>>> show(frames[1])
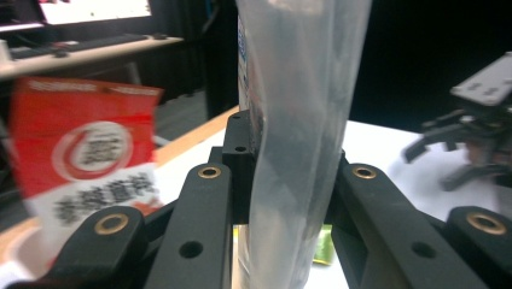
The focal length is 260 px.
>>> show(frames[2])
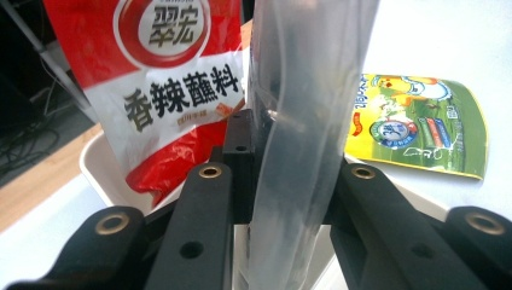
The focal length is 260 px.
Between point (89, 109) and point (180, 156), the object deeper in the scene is point (89, 109).
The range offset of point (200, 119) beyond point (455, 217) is 15.8 centimetres.
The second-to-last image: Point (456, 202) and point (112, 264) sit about 46.9 centimetres from each other.
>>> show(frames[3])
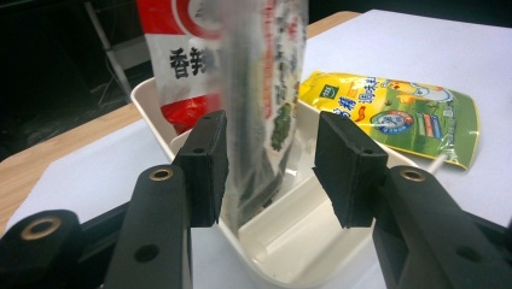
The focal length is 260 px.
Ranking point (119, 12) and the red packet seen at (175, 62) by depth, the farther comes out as point (119, 12).
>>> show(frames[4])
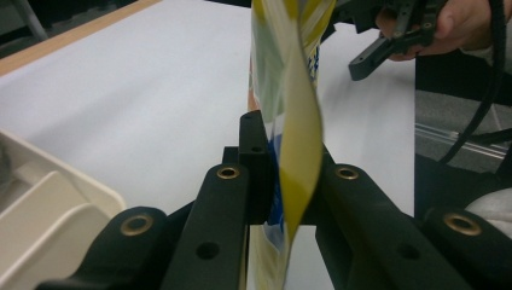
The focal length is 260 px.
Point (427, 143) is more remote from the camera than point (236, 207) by 117.6 centimetres.
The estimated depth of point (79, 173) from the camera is 16.6 centimetres.
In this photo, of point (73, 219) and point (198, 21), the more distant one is point (198, 21).
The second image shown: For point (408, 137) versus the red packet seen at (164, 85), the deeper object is point (408, 137).
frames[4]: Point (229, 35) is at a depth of 44.6 centimetres.
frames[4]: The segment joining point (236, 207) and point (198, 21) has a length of 50.0 centimetres.
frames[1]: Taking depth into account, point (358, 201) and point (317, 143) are 1.8 centimetres apart.
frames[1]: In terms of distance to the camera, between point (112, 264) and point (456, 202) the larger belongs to point (456, 202).
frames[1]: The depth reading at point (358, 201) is 6.7 centimetres.
